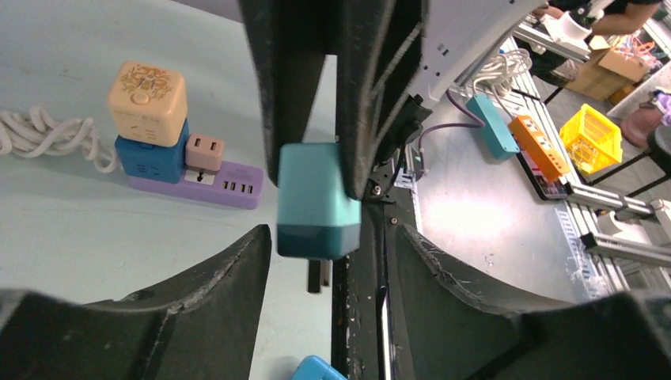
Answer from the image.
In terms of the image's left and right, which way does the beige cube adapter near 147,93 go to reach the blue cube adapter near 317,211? right
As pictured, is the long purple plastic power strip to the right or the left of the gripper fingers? left
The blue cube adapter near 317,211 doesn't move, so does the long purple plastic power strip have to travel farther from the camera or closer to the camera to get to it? closer
